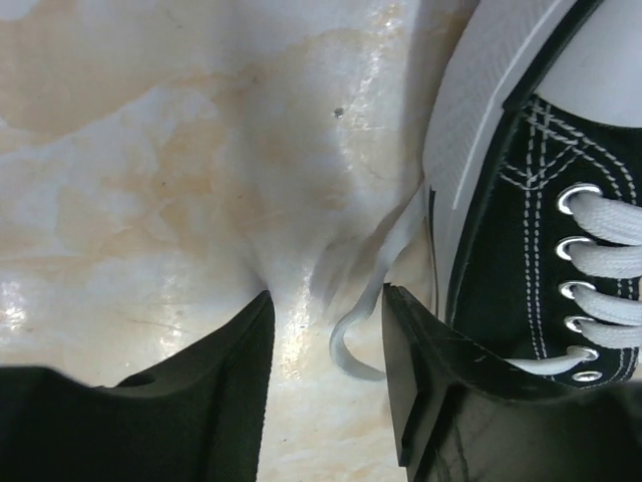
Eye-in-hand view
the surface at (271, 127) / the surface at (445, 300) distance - 7.4 centimeters
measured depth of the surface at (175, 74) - 10.2 centimeters
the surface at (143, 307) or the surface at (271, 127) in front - the surface at (271, 127)
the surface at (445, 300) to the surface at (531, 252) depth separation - 2.0 centimeters
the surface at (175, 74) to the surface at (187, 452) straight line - 8.1 centimeters
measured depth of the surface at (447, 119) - 11.1 centimeters
